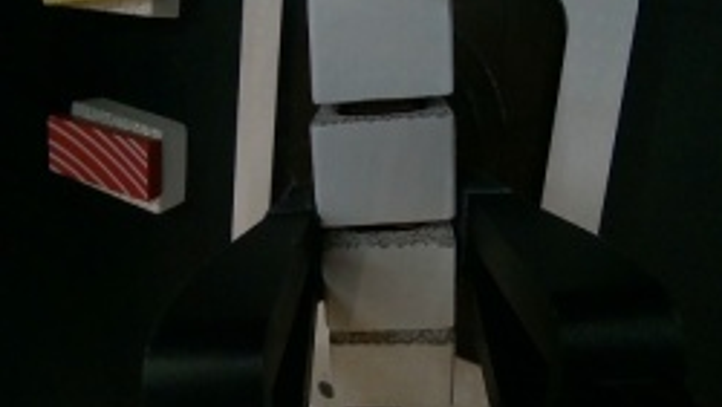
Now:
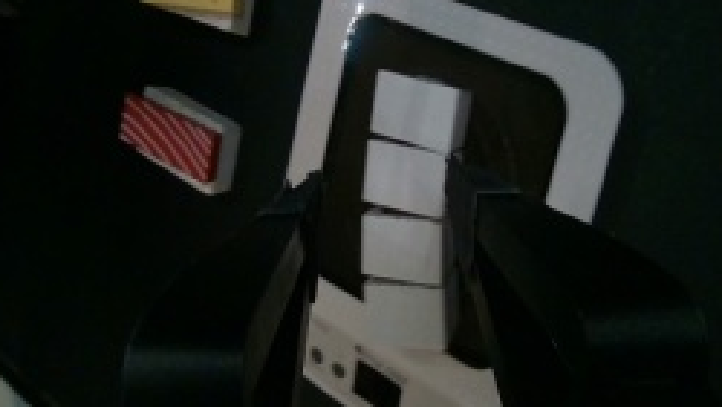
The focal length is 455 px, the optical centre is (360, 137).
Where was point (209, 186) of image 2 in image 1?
[156, 203]
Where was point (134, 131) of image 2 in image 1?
[62, 158]
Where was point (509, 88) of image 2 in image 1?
[490, 5]
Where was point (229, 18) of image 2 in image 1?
[149, 1]
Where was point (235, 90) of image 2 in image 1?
[173, 85]
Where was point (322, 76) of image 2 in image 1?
[258, 44]
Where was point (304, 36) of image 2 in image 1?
[240, 1]
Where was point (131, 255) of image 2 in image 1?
[92, 294]
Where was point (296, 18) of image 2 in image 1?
out of view
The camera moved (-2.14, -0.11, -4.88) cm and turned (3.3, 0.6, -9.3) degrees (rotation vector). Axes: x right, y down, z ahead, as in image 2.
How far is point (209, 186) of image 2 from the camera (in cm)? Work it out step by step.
In image 1: (156, 203)
Lens distortion: small, but non-square pixels can throw off triangulation
Estimated depth ≈ 29.5 cm
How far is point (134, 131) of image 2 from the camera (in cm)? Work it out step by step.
In image 1: (62, 158)
Lens distortion: small
Corrected for the turn = (62, 158) rotated by (-3.3, -0.6, 9.3) degrees = (53, 135)
Parallax in x = 53 − 134 = -81 px
Pixels from centre = 53 − 360 = -307 px
Depth = (focal length × move right − pixels from centre × move ahead) ÷ parallax = (455 × (-2.14) − (-307) × (-4.88)) ÷ (-81) = (-973.7 − 1498.16) ÷ (-81) = -2471.86 ÷ (-81) = 30.5 cm
